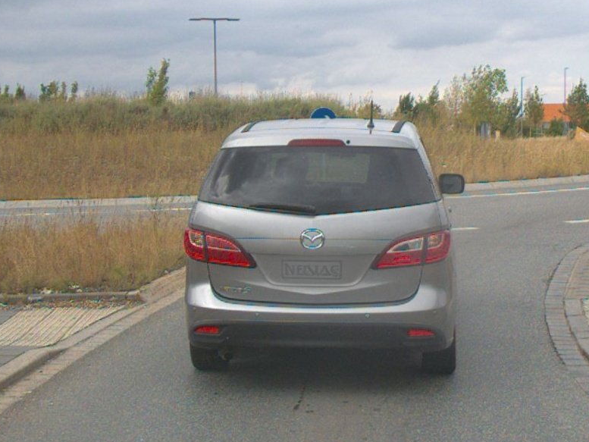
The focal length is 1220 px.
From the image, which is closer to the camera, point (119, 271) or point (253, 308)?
point (253, 308)

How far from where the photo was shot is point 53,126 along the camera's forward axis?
30.6 metres

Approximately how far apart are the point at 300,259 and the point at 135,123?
2347cm

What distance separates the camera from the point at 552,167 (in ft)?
91.4

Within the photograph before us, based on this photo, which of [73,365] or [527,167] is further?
[527,167]

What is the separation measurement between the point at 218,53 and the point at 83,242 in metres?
48.9

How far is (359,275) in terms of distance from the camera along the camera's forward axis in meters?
7.19

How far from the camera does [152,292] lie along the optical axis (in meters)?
11.2

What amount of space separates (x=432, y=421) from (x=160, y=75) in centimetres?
2713

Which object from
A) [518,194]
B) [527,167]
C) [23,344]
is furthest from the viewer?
[527,167]

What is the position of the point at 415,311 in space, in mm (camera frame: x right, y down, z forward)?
(694, 494, 7043)

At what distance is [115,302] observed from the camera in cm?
1087

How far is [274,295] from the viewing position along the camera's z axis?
7.17 m

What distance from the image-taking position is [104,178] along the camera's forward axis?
25412mm

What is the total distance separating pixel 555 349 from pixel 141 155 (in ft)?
63.0

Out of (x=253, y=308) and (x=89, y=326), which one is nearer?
(x=253, y=308)

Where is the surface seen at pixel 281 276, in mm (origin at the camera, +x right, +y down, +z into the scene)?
(-74, 306, 7180)

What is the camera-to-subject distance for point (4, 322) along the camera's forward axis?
10.1m

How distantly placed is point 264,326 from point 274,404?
1.43ft

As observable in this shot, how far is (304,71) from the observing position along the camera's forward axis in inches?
974

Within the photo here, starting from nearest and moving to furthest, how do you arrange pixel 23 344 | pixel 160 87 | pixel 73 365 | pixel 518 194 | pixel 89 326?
pixel 73 365 → pixel 23 344 → pixel 89 326 → pixel 518 194 → pixel 160 87

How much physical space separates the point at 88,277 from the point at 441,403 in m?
5.17

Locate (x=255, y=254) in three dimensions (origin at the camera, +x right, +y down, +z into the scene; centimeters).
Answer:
(-23, 18, 718)
